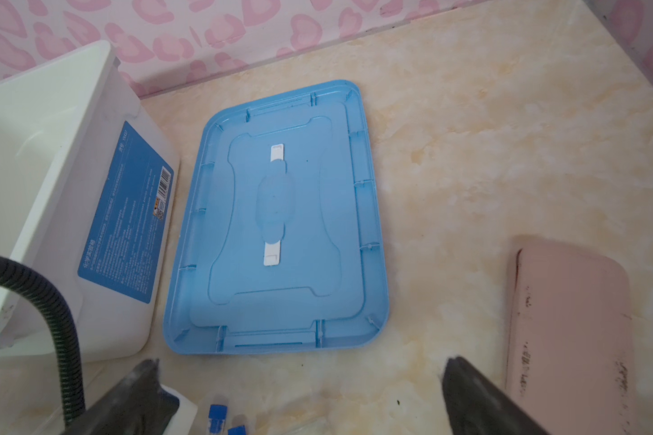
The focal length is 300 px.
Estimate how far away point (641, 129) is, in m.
0.297
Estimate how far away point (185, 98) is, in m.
0.560
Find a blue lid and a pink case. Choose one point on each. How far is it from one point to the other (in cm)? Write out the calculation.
Blue lid: pixel (280, 274), depth ≈ 33.1 cm
Pink case: pixel (570, 377), depth ≈ 20.5 cm
Offset across the image ≈ 20.9 cm
Depth offset = 33.1 − 20.5 = 12.6 cm
Straight-line distance = √(offset across the image² + depth offset²) = √(20.9² + 12.6²) = 24.4 cm
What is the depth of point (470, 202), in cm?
31.2
